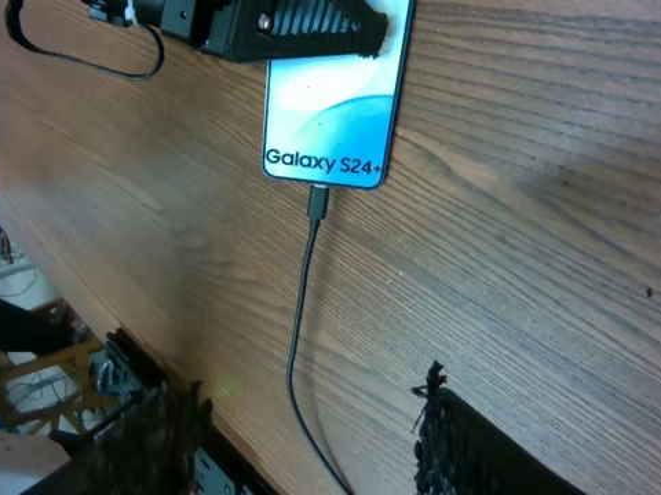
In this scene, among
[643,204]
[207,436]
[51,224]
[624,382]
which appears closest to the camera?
[643,204]

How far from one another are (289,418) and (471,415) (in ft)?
1.128

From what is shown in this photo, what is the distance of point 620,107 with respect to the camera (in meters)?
0.202

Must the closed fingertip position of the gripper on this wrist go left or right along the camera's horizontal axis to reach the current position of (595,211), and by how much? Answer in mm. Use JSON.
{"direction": "right", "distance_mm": 130}

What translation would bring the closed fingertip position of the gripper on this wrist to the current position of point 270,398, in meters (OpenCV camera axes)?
(-0.051, 0.102, 0.309)

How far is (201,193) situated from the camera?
392mm

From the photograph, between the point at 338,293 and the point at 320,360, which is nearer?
the point at 338,293

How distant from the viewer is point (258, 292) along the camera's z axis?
0.378 m

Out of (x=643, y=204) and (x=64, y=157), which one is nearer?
(x=643, y=204)

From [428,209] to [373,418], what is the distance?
0.167 m

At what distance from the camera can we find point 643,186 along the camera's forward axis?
0.204 metres

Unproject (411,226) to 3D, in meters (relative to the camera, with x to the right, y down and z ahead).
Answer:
(0.049, -0.013, 0.278)

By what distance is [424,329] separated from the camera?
0.290m

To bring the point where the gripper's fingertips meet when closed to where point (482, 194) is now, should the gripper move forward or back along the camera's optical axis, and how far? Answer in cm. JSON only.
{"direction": "forward", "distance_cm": 15.2}

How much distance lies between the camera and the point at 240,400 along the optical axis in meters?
0.433

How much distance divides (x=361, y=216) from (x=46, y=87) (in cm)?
46.3

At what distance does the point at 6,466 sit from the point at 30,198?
1.477 ft

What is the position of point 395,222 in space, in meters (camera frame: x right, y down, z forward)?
(0.041, -0.016, 0.283)

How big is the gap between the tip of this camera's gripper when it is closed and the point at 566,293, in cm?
18.7

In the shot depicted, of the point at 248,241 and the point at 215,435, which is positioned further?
the point at 215,435

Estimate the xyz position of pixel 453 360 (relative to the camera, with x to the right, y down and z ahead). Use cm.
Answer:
(7.7, 7.1, 28.3)

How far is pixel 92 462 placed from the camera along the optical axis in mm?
60

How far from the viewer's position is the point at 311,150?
29.3 cm

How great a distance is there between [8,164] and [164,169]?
0.407 m

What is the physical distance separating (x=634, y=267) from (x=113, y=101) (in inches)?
17.99

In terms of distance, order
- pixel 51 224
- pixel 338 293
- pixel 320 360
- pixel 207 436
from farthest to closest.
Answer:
pixel 51 224 > pixel 207 436 > pixel 320 360 > pixel 338 293

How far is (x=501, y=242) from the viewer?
24.7 centimetres
